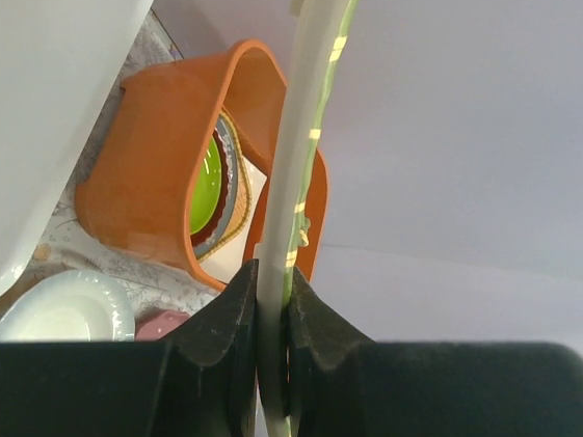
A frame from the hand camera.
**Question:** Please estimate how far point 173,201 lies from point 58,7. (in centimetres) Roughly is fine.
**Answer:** 17cm

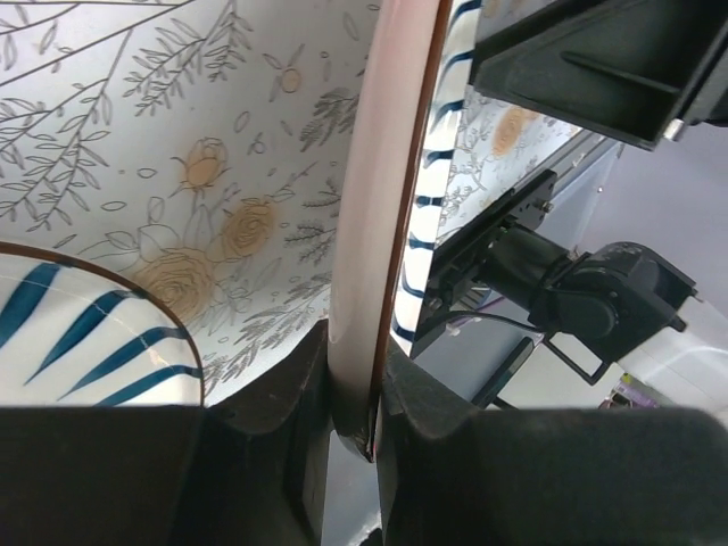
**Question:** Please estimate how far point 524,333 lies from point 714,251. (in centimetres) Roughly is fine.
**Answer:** 28cm

